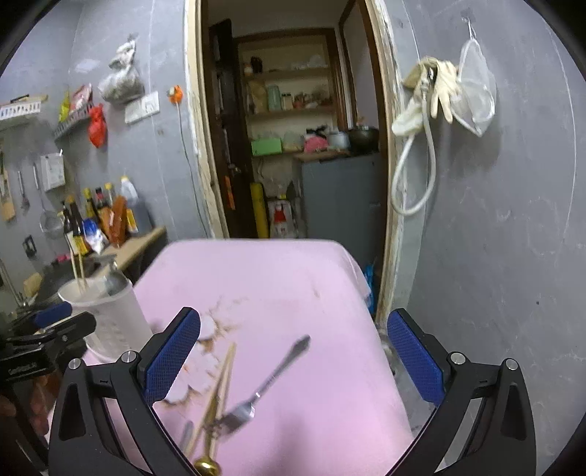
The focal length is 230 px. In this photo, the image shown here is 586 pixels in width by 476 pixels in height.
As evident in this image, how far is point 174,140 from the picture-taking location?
2.269 feet

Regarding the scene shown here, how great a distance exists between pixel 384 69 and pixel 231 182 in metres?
1.128

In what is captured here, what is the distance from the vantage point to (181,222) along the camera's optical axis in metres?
0.836

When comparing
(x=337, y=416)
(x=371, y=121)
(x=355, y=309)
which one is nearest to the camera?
(x=337, y=416)

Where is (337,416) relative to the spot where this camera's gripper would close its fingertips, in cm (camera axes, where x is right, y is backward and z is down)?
(4.8, -5.4, 14.4)

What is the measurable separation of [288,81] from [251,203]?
4.000ft

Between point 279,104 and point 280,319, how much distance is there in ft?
6.362

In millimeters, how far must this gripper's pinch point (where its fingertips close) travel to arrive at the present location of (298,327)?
204

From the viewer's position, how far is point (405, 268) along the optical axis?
0.919 metres

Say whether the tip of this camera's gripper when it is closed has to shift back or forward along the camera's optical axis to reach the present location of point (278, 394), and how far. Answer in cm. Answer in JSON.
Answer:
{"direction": "forward", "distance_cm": 9.0}

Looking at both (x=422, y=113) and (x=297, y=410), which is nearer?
(x=297, y=410)

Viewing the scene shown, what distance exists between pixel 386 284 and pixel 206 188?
0.897 metres

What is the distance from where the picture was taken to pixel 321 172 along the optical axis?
3.612 feet

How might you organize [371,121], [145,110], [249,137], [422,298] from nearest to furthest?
1. [145,110]
2. [422,298]
3. [371,121]
4. [249,137]

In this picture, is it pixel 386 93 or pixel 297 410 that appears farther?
pixel 386 93

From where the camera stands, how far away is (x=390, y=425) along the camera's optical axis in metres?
0.162

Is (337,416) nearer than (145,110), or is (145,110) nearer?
(337,416)

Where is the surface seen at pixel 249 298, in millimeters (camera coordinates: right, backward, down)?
(-73, -383, 95)

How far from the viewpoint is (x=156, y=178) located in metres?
0.749

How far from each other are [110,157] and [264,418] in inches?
41.79

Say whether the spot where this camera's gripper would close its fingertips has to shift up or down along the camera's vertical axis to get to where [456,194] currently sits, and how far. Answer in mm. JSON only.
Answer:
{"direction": "up", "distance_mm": 194}

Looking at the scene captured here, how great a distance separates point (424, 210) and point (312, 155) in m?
0.698

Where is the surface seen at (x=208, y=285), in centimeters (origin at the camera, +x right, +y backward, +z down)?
(-16.5, -42.8, 8.1)

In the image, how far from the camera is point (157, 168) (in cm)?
73.2

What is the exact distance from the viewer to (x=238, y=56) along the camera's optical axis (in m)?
1.455

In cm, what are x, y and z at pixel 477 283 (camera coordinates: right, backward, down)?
(54.7, -48.8, 11.5)

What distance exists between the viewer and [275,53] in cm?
151.6
